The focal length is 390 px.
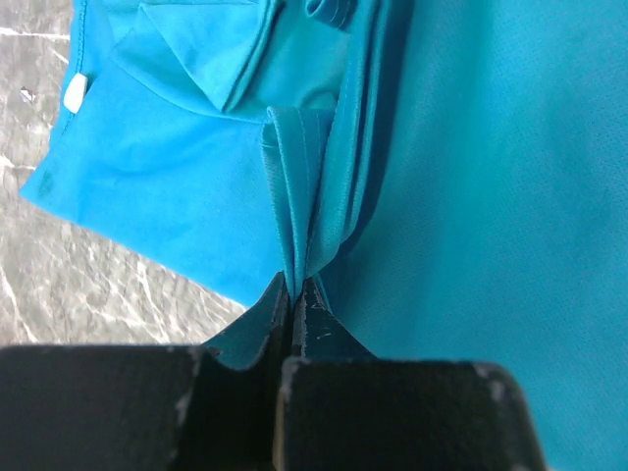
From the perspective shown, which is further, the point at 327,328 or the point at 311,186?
the point at 311,186

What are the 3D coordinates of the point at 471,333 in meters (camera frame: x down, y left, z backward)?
(0.040, -0.067, -0.162)

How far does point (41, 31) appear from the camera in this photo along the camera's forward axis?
0.936 feet

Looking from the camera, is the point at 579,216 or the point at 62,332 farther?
the point at 62,332

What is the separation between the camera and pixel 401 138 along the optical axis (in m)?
0.164

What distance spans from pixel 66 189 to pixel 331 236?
8.57 inches

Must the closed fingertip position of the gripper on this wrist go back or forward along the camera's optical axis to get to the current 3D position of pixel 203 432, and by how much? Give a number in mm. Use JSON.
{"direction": "back", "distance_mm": 110}

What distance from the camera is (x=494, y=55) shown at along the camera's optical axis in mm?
149

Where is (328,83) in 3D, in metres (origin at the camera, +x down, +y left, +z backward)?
(-0.073, -0.007, -0.181)

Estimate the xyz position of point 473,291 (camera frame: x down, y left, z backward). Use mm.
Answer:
(23, -68, -161)

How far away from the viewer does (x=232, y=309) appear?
0.777ft

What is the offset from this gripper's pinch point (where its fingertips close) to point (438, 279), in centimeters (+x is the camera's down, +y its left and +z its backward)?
(0.0, -6.0, -1.6)

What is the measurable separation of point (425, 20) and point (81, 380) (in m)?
0.171

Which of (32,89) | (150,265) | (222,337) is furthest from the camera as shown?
(32,89)

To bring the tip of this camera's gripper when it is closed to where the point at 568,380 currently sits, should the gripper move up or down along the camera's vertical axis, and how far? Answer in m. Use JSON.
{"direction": "down", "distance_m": 0.039}

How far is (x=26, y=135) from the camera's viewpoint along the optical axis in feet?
0.974

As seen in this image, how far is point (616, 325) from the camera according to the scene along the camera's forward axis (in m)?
0.142

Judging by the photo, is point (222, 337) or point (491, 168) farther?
point (491, 168)

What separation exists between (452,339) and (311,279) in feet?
0.237

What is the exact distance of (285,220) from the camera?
5.49 inches

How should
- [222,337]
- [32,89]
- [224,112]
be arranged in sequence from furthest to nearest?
1. [32,89]
2. [224,112]
3. [222,337]

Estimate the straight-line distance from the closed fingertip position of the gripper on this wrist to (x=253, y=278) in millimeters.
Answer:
74

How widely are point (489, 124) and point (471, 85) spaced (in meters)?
0.017

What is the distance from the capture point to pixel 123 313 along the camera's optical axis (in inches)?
10.64

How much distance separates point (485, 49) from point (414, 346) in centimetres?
12.6

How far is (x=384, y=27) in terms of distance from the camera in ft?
0.502

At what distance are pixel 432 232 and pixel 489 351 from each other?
55 mm
